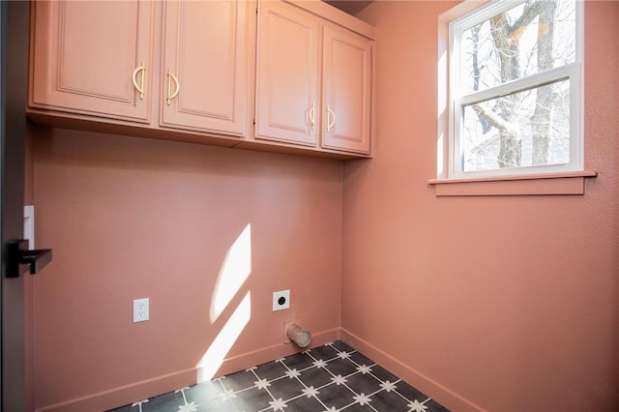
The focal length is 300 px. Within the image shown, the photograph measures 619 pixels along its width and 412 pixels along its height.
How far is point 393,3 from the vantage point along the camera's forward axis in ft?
6.16

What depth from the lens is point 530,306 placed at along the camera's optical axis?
126cm

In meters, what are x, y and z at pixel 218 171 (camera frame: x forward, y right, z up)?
(1.78, -0.55, 0.21)

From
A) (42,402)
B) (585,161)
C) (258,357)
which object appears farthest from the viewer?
(258,357)

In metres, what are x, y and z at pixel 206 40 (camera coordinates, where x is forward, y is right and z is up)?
(1.40, -0.49, 0.79)

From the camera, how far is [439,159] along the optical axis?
162 centimetres

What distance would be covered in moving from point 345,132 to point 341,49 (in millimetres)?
512

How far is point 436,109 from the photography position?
1.62 meters

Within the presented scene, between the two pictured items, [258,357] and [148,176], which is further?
[258,357]

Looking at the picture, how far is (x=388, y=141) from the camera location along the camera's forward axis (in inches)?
75.0

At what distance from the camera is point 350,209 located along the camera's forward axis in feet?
7.25

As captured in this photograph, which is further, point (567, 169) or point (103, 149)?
point (103, 149)

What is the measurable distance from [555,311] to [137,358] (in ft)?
6.48

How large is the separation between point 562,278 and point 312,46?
1.67m

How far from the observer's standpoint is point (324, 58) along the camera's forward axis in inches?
70.1

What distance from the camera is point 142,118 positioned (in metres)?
1.28

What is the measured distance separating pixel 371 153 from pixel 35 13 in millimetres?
1737

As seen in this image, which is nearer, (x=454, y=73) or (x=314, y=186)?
(x=454, y=73)

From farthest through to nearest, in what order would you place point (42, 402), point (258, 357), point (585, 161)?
point (258, 357)
point (42, 402)
point (585, 161)

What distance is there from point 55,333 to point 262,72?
5.33ft

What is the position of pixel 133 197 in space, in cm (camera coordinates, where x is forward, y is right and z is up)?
(155, -92, 4)

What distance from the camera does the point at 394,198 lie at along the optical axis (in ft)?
6.13

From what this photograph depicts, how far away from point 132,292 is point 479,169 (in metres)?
1.93
